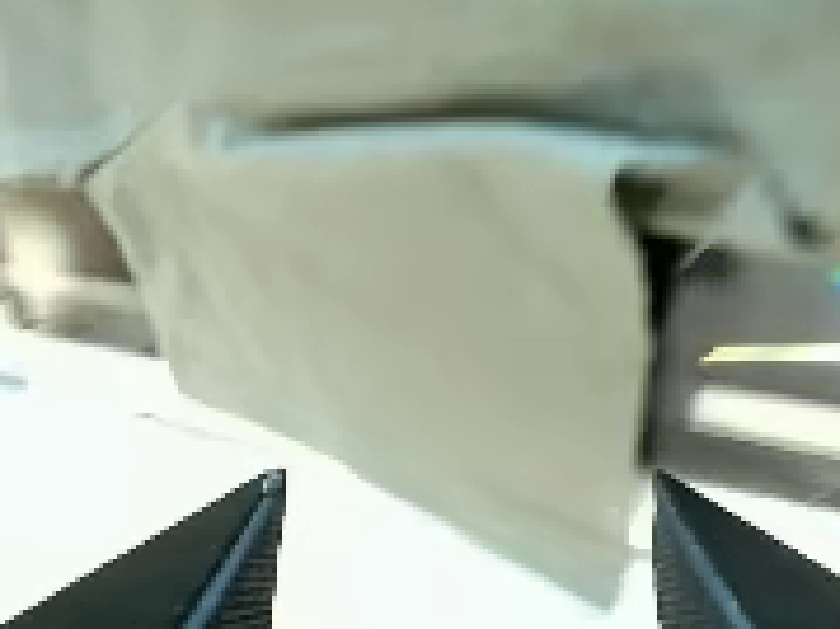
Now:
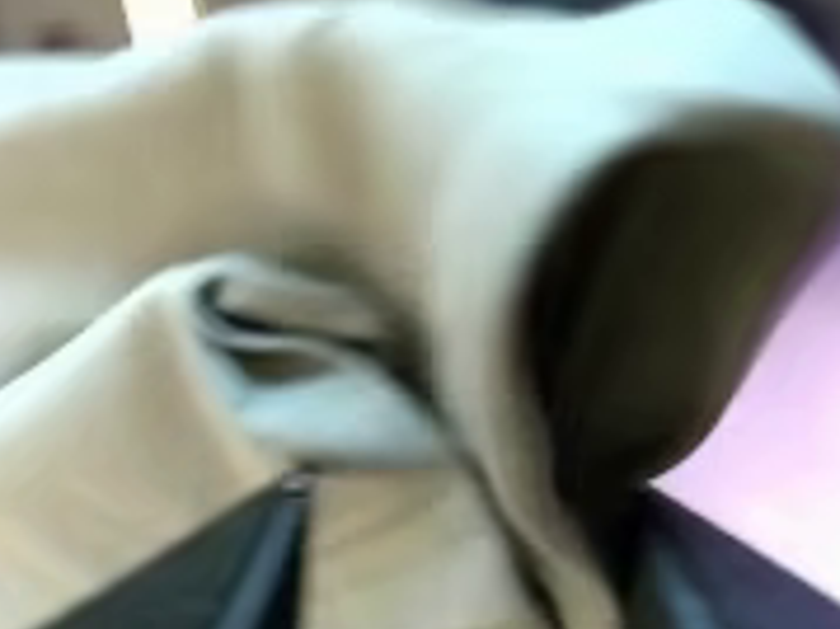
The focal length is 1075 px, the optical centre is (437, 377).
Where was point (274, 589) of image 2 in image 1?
on the gripper
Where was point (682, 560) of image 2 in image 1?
on the gripper
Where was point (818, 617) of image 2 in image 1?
on the gripper
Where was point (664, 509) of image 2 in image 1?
on the gripper
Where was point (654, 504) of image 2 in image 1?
on the gripper
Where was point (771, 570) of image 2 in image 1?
on the gripper
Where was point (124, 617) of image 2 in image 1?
on the gripper
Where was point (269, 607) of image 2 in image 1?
on the gripper
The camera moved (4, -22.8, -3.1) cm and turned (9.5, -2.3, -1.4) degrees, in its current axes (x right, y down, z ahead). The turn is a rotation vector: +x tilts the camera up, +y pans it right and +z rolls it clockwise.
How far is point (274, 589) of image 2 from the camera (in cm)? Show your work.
Match in image 1: it moves with the camera, so can't triangulate
Estimated depth ~ 13.7 cm
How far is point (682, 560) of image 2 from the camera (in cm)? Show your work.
Match in image 1: it moves with the camera, so can't triangulate
Estimated depth ~ 13.2 cm
